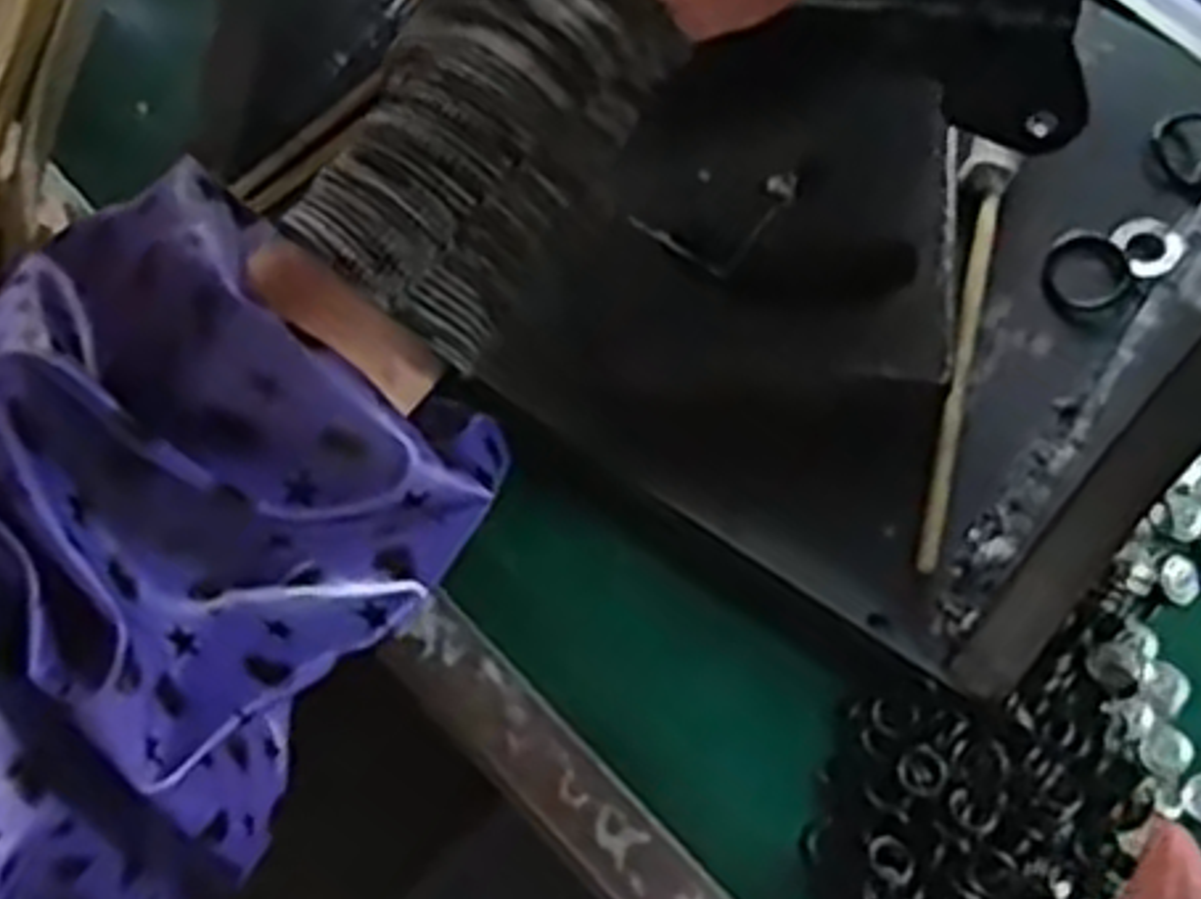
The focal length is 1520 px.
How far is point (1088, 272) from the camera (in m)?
0.41
